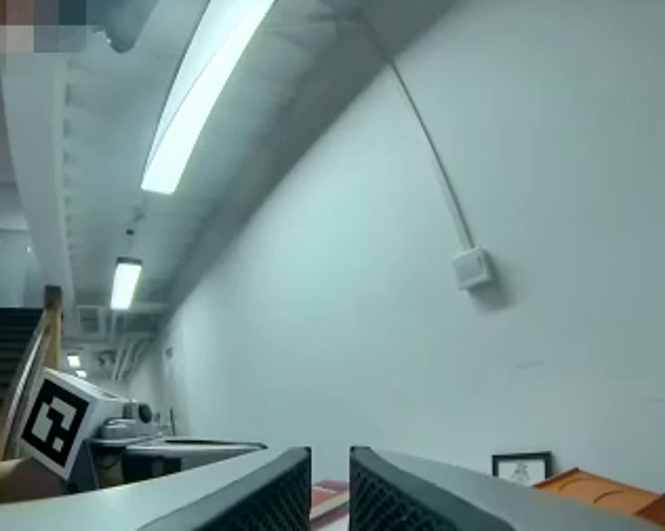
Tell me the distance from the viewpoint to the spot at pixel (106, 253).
approximately 2622 mm
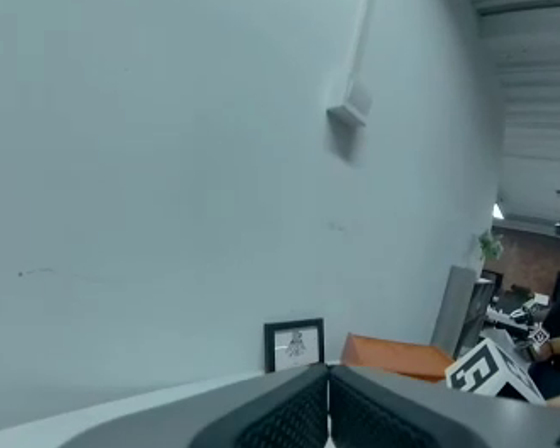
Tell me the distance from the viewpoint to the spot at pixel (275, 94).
approximately 423 mm
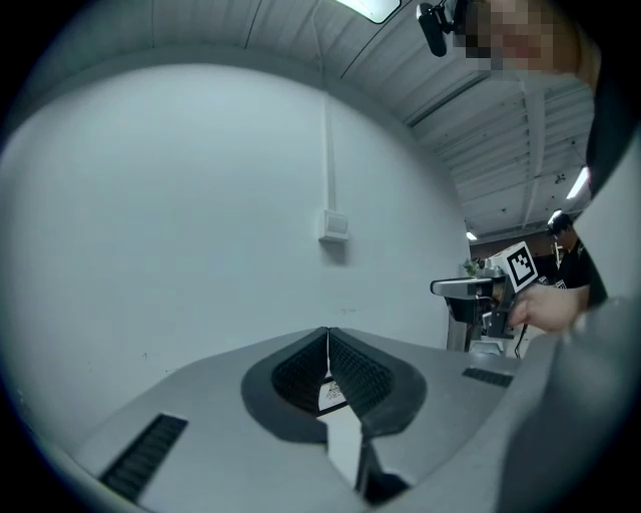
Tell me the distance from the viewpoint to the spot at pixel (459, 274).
approximately 1070 mm
